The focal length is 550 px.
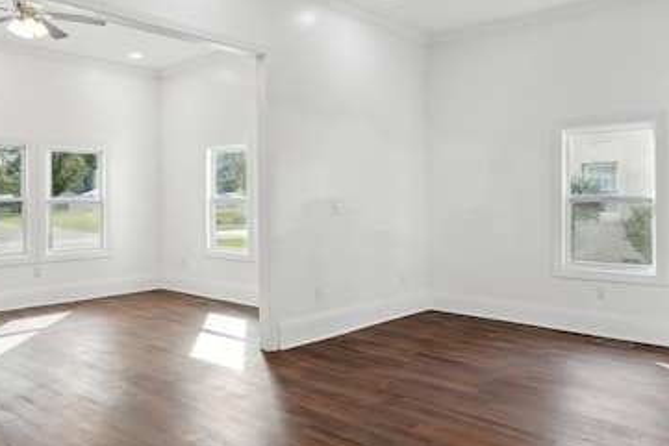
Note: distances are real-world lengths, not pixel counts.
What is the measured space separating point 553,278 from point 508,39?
8.46ft

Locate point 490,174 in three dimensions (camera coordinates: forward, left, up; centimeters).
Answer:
(619, -170, 54)

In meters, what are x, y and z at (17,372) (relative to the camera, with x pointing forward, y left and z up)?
(4.10, 2.41, -1.14)

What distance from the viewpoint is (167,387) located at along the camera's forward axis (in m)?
3.84

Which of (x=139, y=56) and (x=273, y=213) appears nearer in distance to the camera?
(x=273, y=213)

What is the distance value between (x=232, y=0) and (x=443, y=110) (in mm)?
3075

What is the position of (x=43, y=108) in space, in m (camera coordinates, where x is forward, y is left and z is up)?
(6.74, 3.71, 1.46)

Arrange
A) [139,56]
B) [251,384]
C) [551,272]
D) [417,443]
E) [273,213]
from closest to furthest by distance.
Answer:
[417,443]
[251,384]
[273,213]
[551,272]
[139,56]

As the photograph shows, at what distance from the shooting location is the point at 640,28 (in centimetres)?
520

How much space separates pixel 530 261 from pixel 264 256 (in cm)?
292

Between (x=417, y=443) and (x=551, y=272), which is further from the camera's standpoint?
(x=551, y=272)

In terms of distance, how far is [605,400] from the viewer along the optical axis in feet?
12.3

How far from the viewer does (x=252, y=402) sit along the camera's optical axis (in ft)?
11.8

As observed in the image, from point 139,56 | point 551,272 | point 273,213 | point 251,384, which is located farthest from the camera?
point 139,56

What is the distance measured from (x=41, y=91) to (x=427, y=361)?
18.6 ft

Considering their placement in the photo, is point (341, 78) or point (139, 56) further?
point (139, 56)

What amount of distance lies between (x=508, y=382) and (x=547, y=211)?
7.59 ft

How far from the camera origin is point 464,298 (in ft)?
21.0

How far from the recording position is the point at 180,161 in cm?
773

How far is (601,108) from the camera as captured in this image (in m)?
5.46

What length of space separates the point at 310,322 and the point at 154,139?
431 centimetres

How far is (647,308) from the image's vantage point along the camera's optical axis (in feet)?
17.3

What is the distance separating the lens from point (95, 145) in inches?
286
